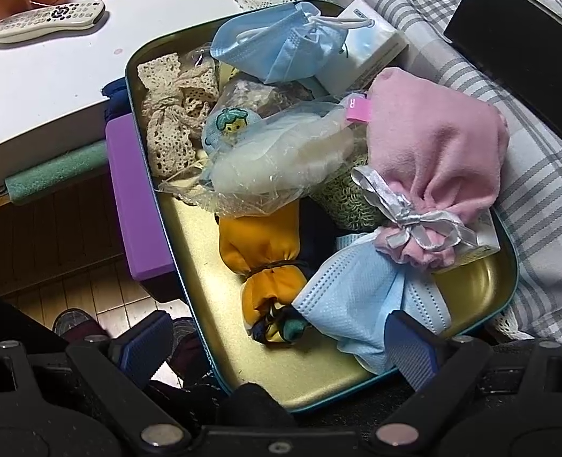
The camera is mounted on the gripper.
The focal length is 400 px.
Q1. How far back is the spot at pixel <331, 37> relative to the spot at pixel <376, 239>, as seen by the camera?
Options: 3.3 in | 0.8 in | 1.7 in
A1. 1.7 in

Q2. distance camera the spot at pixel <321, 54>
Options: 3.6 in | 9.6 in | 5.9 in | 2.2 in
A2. 9.6 in

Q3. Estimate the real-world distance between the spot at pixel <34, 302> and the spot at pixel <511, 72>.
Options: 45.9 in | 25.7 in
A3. 25.7 in

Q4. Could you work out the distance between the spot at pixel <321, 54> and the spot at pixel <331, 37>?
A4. 0.5 in

